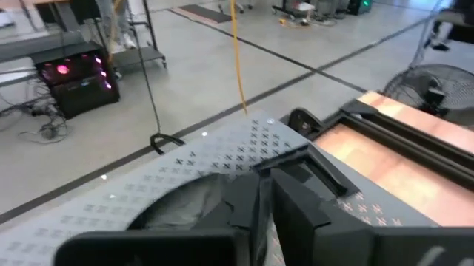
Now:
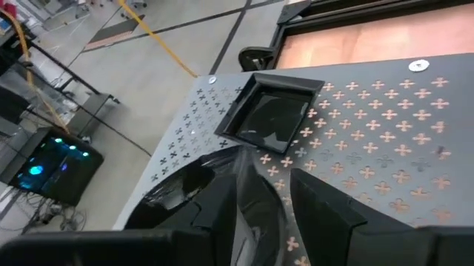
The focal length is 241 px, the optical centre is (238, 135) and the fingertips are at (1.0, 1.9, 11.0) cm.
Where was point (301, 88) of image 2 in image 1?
[336, 181]
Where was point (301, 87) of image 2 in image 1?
[337, 181]
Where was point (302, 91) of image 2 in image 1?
[335, 183]
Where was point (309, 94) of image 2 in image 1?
[340, 190]
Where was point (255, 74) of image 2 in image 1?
[309, 145]
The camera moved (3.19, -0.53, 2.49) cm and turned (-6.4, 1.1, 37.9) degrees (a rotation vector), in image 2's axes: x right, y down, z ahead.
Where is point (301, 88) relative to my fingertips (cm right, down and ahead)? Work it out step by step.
In image 1: (336, 181)
Lens distortion: small
Corrected for the turn = (336, 181) rotated by (6.4, -1.1, -37.9) degrees = (330, 88)
Disparity in x = 330 - 301 = 29 px
Pixels from centre = 330 - 238 = 92 px
Depth = (focal length * move right - pixels from centre * move ahead) / disparity = (241 * 3.19 - 92 * 2.49) / 29 = (768.79 - 229.08) / 29 = 539.71 / 29 = 18.6 cm
Right of the camera = (x - centre x) * depth / focal length = (301 - 238) * 18.6 / 241 = 4.9 cm
Down from the camera = (y - centre y) * depth / focal length = (88 - 135) * 18.6 / 241 = -3.6 cm
From the fingertips = (right, down, depth) - fingertips = (4.9, -3.6, 18.6) - (1.0, 1.9, 11.0) = (3.9, -5.5, 7.6) cm
Is that point where the fingertips would close? no
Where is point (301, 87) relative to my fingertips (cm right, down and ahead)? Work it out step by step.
In image 1: (337, 181)
Lens distortion: small
Corrected for the turn = (337, 181) rotated by (6.4, -1.1, -37.9) degrees = (331, 87)
Disparity in x = 331 - 301 = 30 px
Pixels from centre = 331 - 238 = 93 px
Depth = (focal length * move right - pixels from centre * move ahead) / disparity = (241 * 3.19 - 93 * 2.49) / 30 = (768.79 - 231.57) / 30 = 537.22 / 30 = 17.9 cm
Right of the camera = (x - centre x) * depth / focal length = (301 - 238) * 17.9 / 241 = 4.7 cm
Down from the camera = (y - centre y) * depth / focal length = (87 - 135) * 17.9 / 241 = -3.6 cm
From the fingertips = (right, down, depth) - fingertips = (4.7, -3.6, 17.9) - (1.0, 1.9, 11.0) = (3.7, -5.5, 6.9) cm
Is that point where the fingertips would close? no
